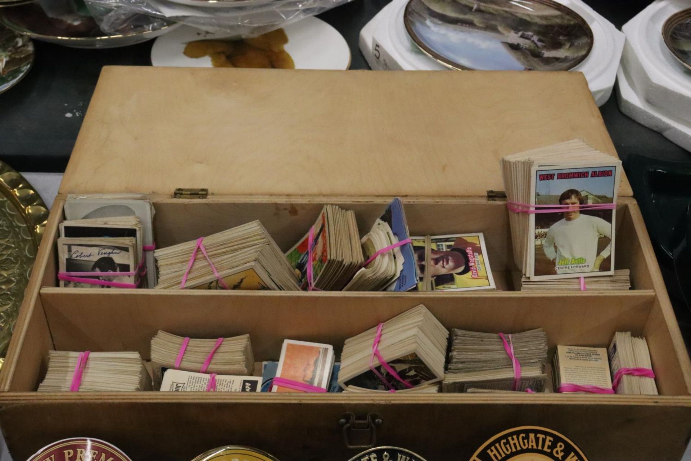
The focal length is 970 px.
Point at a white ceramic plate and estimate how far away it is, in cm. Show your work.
Position in the image: (299, 47)
Edges: (151, 48), (347, 45)
Apparent span = sqrt((347 - 151)^2 + (48 - 45)^2) = 196 px
Real span ≈ 19.6 cm
Depth = focal length * real span / apparent span = 970 * 19.6 / 196 = 97.0 cm
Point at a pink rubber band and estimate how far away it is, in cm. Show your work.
Position in the image: (559, 207)
Edges: (506, 207), (615, 206)
Apparent span = sqrt((615 - 506)^2 + (207 - 206)^2) = 109 px
Real span ≈ 8.4 cm
Depth = focal length * real span / apparent span = 970 * 8.4 / 109 = 74.8 cm
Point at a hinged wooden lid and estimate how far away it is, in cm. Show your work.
Position in the image: (321, 128)
Edges: (77, 141), (603, 124)
Apparent span = sqrt((603 - 77)^2 + (141 - 124)^2) = 526 px
Real span ≈ 45.0 cm
Depth = focal length * real span / apparent span = 970 * 45.0 / 526 = 83.0 cm
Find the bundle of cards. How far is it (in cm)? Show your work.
Position in the image: (229, 262)
Edges: (157, 263), (287, 260)
Apparent span = sqrt((287 - 157)^2 + (263 - 260)^2) = 130 px
Real span ≈ 9.9 cm
Depth = focal length * real span / apparent span = 970 * 9.9 / 130 = 73.9 cm
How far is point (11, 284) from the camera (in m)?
0.811
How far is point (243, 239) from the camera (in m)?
0.741
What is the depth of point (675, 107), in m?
0.914
